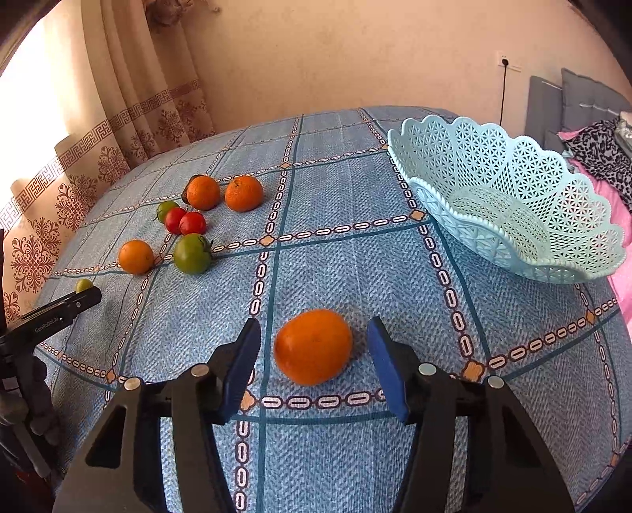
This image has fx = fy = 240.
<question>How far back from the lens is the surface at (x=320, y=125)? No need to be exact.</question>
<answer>386 mm from the camera.</answer>
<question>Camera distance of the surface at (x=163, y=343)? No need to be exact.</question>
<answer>The surface at (x=163, y=343) sits about 151 mm away.</answer>
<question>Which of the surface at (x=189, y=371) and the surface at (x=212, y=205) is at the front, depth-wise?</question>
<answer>The surface at (x=189, y=371) is in front.</answer>
